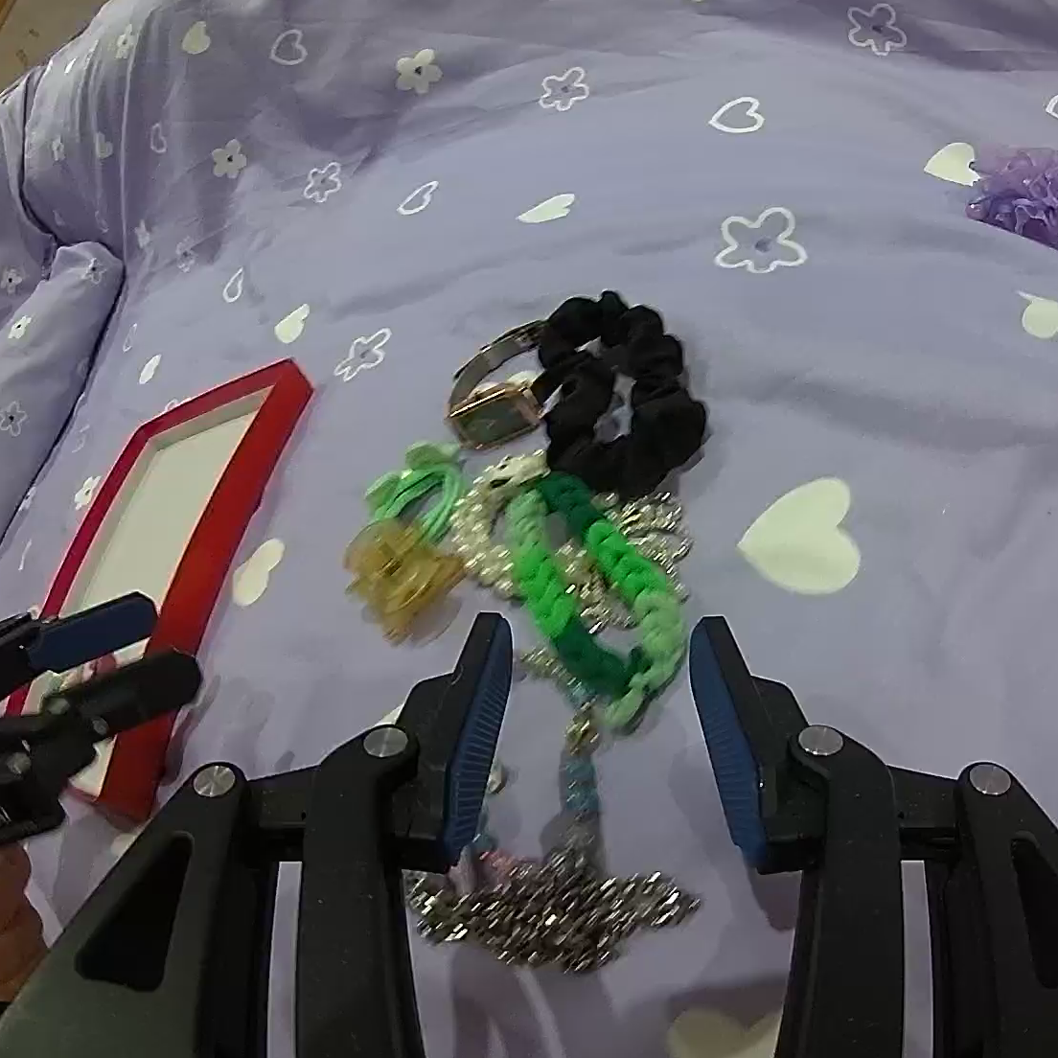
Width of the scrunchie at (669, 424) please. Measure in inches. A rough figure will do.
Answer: 2 in
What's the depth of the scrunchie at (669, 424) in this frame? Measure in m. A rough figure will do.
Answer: 0.19 m
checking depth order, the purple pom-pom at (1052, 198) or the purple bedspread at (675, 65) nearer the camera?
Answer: the purple pom-pom
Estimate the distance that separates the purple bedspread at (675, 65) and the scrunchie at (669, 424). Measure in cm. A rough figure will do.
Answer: 33 cm
